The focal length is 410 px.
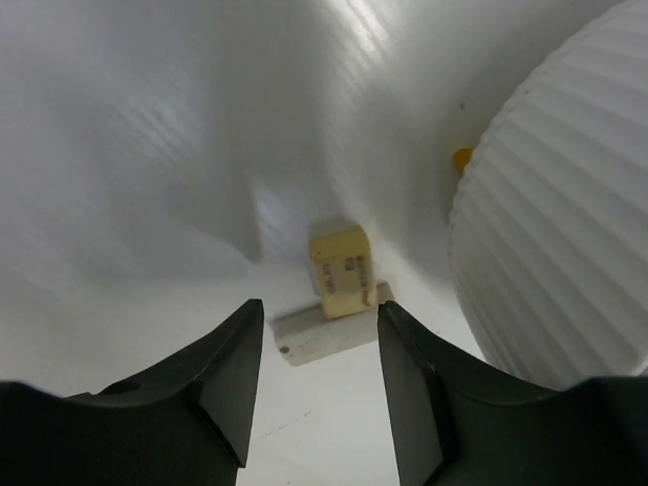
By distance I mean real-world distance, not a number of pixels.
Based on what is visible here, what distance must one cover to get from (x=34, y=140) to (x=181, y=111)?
44mm

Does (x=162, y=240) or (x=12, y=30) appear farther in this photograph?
(x=162, y=240)

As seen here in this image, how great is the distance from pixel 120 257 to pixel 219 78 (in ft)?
0.25

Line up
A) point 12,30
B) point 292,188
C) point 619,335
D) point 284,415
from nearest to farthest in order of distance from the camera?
point 619,335
point 12,30
point 292,188
point 284,415

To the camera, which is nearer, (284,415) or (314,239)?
(314,239)

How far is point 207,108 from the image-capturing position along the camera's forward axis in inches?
4.84

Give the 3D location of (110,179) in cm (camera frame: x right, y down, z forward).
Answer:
(-6.8, -2.0, 13.2)

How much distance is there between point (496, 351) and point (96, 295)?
14.2 centimetres

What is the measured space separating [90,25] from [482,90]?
114 mm

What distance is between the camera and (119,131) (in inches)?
4.85

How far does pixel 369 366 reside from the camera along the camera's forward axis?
208mm

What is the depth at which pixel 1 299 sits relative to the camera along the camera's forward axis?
0.15m

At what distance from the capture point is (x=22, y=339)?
0.17 metres

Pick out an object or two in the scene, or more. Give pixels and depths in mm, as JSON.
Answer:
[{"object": "small tan block", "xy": [341, 269], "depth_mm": 155}, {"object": "ribbed white tub", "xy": [571, 198], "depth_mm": 85}]

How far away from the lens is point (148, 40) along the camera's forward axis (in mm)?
110

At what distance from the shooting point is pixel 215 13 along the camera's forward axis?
109 mm

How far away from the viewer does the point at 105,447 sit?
0.05 m

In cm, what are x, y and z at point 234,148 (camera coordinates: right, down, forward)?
(-2.8, -3.0, 13.1)
